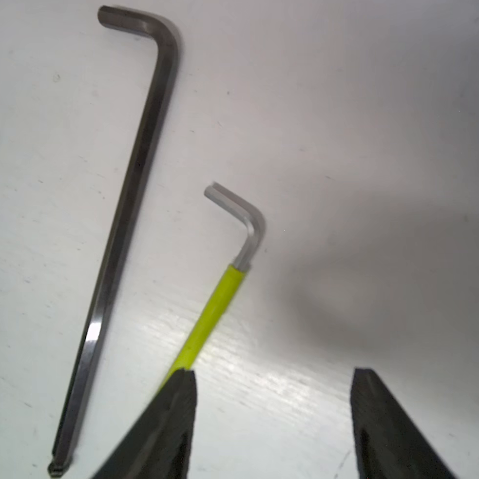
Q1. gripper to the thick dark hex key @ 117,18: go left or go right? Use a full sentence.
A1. In the photo, the thick dark hex key @ 117,18 is found to the left of the gripper.

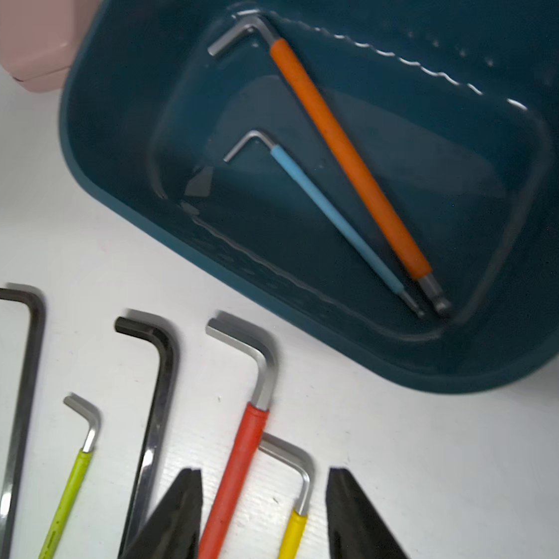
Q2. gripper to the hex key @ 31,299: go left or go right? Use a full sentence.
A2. In the photo, the hex key @ 31,299 is found to the left of the gripper.

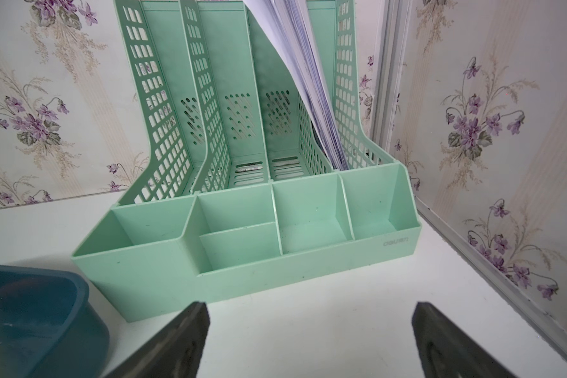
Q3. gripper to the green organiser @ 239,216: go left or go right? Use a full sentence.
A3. In the photo, the green organiser @ 239,216 is found to the left of the gripper.

